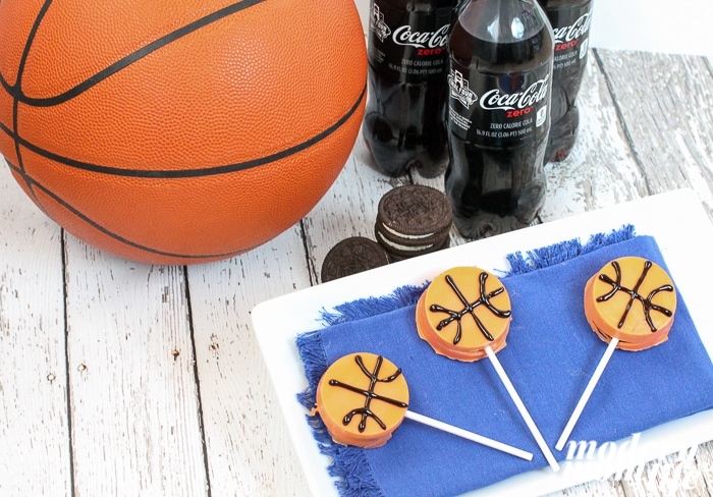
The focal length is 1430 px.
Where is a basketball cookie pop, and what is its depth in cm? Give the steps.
Pixel: (375, 403)
Endpoints: (318, 385), (532, 456)
Size in pixels = √((532 − 318)² + (456 − 385)²) = 225 px
Physical size ≈ 12.1 cm
Distance = focal length × physical size ÷ size in pixels = 1430 × 12.1 ÷ 225 = 76.9 cm
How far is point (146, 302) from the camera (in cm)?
87.8
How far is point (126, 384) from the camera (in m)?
0.840
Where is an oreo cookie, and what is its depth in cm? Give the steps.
Pixel: (413, 221)
Endpoints: (375, 235), (450, 206)
Size in pixels = √((450 − 375)² + (235 − 206)²) = 80 px
Physical size ≈ 4.8 cm
Distance = focal length × physical size ÷ size in pixels = 1430 × 4.8 ÷ 80 = 85.8 cm
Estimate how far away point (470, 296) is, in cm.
80.2
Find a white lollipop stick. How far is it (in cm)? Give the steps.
Pixel: (469, 435)
Endpoints: (406, 413), (532, 457)
Size in pixels = √((532 − 406)² + (457 − 413)²) = 133 px
Physical size ≈ 7.2 cm
Distance = focal length × physical size ÷ size in pixels = 1430 × 7.2 ÷ 133 = 77.4 cm
